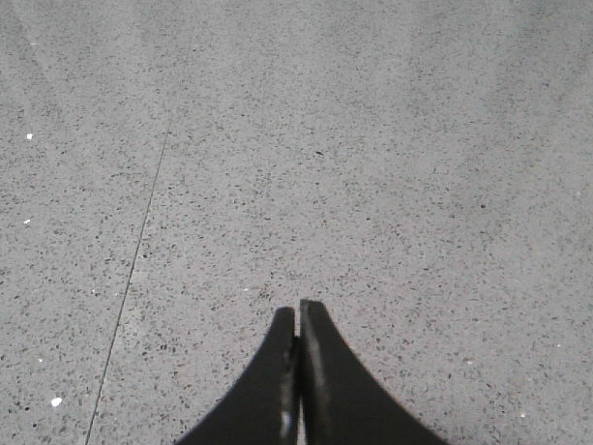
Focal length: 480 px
Depth reading at the spot at (188, 232)?
1: 82mm
2: 42mm
3: 324mm
4: 163mm
3

Which of the spot at (550, 228) and the spot at (519, 357) is the camera farther from?
1: the spot at (550, 228)
2: the spot at (519, 357)
1

If I'm looking through this camera, how far away is the spot at (349, 242)?
1: 321mm
2: 183mm
3: 104mm
4: 59mm
1

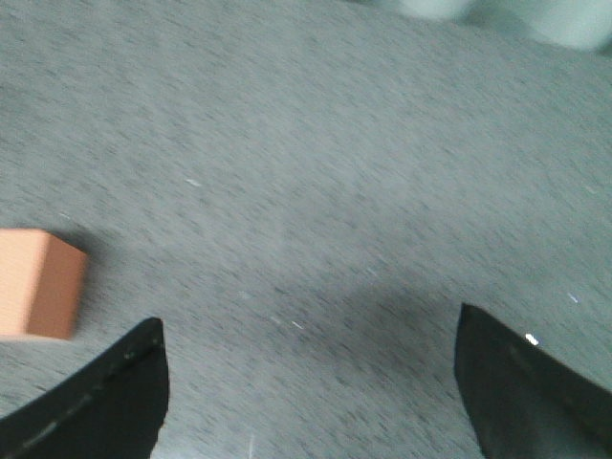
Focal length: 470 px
Depth reading at the spot at (265, 427)?
1: 304mm
2: 534mm
1

Which of the spot at (352, 203) and the spot at (332, 434) is the camera farther from?
1: the spot at (332, 434)
2: the spot at (352, 203)
2

If I'm looking through this camera, how far away is the spot at (257, 178)?
1: 75mm
2: 35mm
3: 164mm
4: 358mm
4

